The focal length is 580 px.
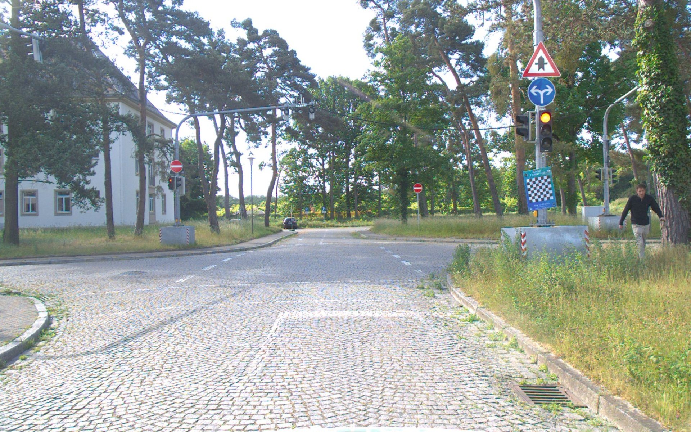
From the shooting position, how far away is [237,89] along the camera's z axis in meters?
34.0

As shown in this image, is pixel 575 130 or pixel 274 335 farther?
pixel 575 130

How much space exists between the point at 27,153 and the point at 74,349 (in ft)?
64.0

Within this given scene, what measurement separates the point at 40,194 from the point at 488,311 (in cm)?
5245

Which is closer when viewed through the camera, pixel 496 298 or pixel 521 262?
pixel 496 298

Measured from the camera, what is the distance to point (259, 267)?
696 inches

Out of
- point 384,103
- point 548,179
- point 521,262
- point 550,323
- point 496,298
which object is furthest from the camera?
point 548,179

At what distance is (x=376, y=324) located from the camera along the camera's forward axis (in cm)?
830

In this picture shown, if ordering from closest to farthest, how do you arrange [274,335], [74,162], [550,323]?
1. [550,323]
2. [274,335]
3. [74,162]

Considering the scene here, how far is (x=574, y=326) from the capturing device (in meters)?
6.79

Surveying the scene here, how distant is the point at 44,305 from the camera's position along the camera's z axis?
1134cm

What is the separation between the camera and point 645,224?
12.0 m

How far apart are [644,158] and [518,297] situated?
7.09 m

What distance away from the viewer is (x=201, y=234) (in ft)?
120

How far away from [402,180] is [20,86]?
24.8 metres

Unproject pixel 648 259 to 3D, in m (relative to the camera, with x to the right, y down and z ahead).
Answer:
(5.78, 0.86, 11.27)

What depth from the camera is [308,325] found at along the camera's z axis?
815cm

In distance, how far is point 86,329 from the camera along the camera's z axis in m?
8.99

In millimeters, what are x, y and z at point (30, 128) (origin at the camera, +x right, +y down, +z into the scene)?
(-15055, -3739, 27268)

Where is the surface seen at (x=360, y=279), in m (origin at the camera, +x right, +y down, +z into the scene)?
(0.23, 1.51, 13.71)

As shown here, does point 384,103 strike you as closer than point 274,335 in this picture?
No

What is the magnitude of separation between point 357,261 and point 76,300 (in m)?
8.91

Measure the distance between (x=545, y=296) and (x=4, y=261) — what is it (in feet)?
73.9
